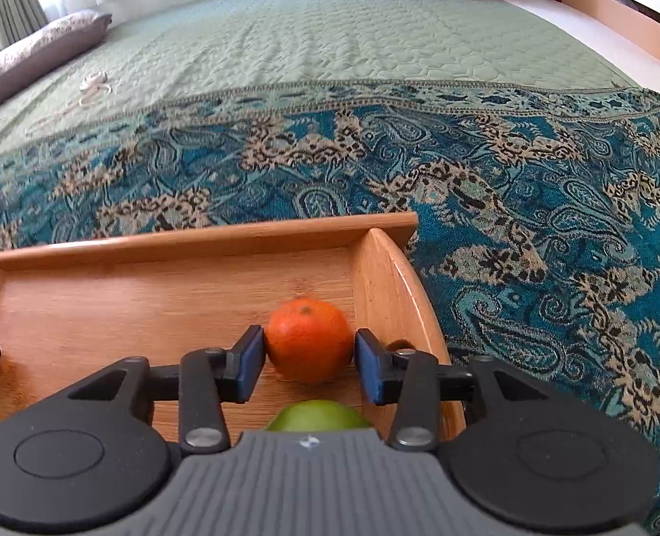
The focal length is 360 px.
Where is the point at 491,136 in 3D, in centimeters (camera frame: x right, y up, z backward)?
(15.5, 12.2, -30.2)

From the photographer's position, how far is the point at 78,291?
211 mm

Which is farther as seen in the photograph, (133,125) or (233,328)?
(133,125)

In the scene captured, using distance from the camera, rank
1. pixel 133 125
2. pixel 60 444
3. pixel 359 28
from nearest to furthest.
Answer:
1. pixel 60 444
2. pixel 133 125
3. pixel 359 28

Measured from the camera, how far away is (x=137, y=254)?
0.217m

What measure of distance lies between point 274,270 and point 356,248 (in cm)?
5.0

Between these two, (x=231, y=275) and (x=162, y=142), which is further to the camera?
(x=162, y=142)

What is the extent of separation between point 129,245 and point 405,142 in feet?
0.774

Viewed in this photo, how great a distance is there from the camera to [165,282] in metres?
0.211

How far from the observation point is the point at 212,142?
1.051 feet

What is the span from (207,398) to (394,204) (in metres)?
0.209

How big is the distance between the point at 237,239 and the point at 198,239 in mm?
26

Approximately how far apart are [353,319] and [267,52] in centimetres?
49.2

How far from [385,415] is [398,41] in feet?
1.849

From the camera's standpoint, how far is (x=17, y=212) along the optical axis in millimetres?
291

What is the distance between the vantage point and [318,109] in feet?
1.118

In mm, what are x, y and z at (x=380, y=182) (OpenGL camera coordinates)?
(39, 66, -271)

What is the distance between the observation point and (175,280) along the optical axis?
0.693 feet

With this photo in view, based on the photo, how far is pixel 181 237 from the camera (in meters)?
0.213

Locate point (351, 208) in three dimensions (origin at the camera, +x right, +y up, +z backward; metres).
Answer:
(0.016, 0.042, -0.254)

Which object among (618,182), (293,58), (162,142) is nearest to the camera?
(618,182)

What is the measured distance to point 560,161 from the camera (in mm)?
267

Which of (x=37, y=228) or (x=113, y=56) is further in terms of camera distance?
(x=113, y=56)
